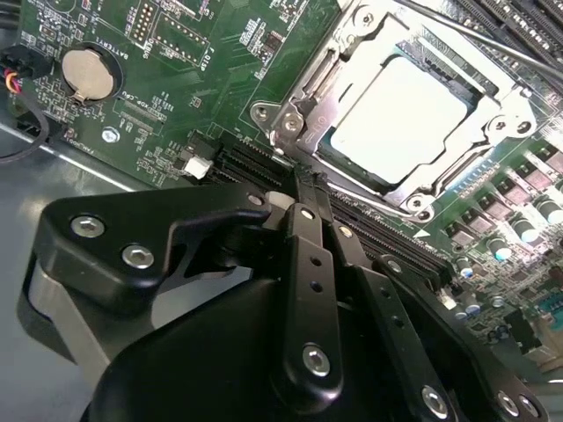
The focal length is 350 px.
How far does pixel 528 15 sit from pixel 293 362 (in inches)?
5.45

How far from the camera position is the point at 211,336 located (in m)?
0.07

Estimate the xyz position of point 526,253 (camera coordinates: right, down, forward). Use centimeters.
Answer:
(13.1, 2.3, 18.3)

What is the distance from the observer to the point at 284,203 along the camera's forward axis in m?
0.13

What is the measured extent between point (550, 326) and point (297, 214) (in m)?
0.19

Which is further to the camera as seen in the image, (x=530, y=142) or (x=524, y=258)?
(x=524, y=258)

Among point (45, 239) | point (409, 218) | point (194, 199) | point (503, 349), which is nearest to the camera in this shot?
point (45, 239)

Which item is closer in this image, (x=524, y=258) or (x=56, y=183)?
(x=56, y=183)

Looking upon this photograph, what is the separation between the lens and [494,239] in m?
0.18

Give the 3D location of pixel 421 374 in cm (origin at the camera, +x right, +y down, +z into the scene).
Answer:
(2.9, 3.3, 7.0)

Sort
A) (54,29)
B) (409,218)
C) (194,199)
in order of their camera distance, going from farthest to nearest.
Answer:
(409,218) > (54,29) > (194,199)

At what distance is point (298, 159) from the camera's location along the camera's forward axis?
0.16 m

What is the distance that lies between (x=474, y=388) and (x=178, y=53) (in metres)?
0.14

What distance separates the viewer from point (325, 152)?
0.15 meters

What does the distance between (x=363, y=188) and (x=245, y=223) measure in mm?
76

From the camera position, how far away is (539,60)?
128mm

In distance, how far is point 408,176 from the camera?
6.02 inches

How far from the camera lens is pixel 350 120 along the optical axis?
13.9 centimetres

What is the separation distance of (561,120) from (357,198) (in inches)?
3.47

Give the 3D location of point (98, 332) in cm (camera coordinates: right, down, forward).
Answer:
(-3.3, 2.2, 6.3)

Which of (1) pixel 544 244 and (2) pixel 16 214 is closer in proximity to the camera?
(2) pixel 16 214

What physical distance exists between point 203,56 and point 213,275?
85mm

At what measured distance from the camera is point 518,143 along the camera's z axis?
0.15m
